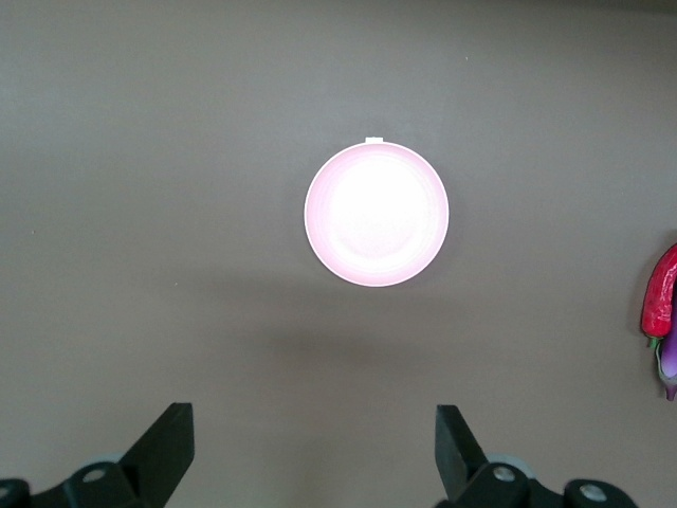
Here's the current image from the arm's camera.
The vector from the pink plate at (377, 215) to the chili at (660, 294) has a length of 415 millimeters.
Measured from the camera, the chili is 573 millimeters away.
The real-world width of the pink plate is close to 200 millimeters.
